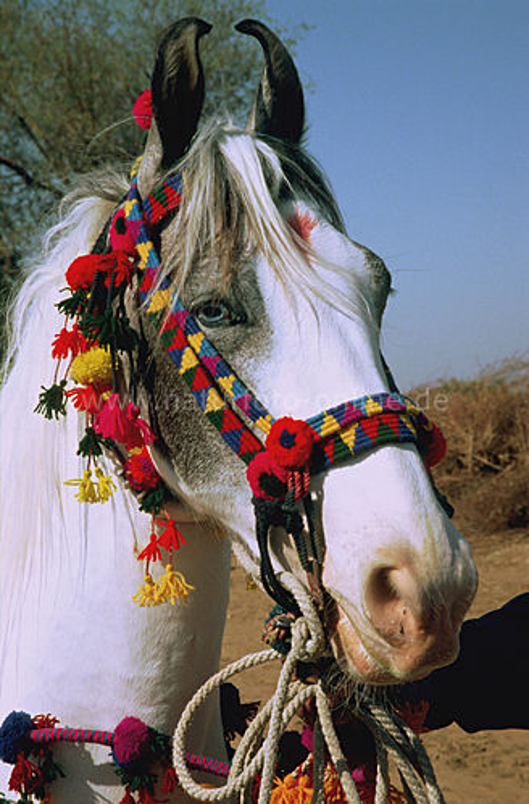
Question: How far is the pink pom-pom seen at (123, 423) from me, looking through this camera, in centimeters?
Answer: 115.3 cm

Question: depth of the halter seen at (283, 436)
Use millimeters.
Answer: 1016 mm

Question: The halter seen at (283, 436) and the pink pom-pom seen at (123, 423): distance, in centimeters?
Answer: 21.4 cm

